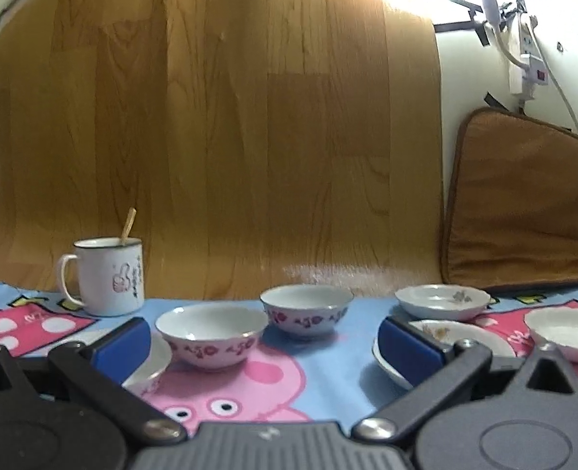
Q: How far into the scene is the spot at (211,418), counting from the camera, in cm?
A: 20.9 cm.
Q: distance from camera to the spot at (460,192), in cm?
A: 51.4 cm.
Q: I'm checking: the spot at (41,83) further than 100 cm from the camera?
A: No.
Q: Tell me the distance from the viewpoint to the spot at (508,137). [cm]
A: 49.5 cm.
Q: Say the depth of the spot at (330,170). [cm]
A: 51.6 cm.
